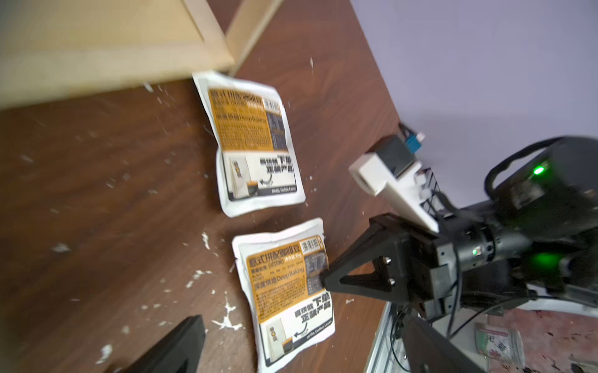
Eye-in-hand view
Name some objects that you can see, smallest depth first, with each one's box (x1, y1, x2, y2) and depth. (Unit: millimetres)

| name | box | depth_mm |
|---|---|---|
| light wooden frame | [0, 0, 283, 108] | 138 |
| white coffee packet | [193, 71, 305, 217] | 192 |
| white coffee packet | [232, 218, 335, 373] | 194 |
| clear plastic jar | [475, 323, 525, 368] | 532 |

